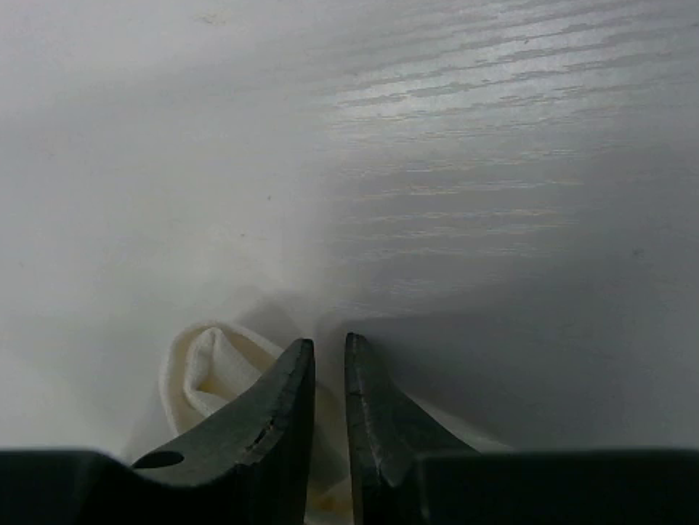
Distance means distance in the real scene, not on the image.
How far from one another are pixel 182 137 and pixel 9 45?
0.283 ft

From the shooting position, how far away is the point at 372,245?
137 mm

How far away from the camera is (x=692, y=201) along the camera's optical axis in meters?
0.10

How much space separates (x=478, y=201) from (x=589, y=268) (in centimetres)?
2.5

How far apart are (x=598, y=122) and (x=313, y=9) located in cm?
6.4

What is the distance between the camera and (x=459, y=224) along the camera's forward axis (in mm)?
122

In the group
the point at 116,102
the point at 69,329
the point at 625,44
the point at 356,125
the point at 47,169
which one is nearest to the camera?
the point at 625,44

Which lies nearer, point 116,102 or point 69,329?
point 116,102

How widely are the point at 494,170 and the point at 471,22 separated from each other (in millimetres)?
28

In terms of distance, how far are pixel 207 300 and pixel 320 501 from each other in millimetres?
70

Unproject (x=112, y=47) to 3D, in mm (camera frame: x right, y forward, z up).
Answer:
(-68, 166, 62)

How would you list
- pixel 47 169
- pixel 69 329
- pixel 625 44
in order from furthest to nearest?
pixel 69 329, pixel 47 169, pixel 625 44

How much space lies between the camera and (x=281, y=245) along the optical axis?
155 millimetres

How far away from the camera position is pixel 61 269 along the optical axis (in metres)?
0.23

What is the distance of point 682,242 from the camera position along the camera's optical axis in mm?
99

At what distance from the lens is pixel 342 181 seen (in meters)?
0.14

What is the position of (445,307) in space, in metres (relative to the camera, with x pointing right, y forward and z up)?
(0.022, 0.132, -0.010)

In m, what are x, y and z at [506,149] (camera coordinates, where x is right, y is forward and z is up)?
(0.030, 0.111, 0.022)

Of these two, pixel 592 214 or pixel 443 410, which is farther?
pixel 443 410

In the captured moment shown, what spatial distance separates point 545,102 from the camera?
104 millimetres

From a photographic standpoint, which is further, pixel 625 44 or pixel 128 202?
pixel 128 202

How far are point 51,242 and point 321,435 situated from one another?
0.458ft

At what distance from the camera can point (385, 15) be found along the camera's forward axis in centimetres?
11.6
